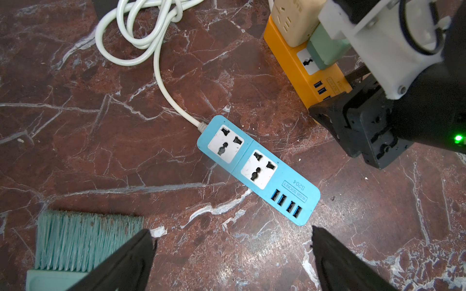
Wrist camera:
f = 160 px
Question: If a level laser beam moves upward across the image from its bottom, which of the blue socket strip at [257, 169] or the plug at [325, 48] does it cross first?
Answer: the blue socket strip

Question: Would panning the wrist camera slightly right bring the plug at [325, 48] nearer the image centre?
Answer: yes

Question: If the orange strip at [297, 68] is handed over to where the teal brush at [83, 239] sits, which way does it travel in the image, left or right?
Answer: left

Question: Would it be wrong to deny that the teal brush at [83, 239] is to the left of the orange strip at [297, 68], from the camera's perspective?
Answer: yes

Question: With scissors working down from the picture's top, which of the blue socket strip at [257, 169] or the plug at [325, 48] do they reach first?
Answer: the plug

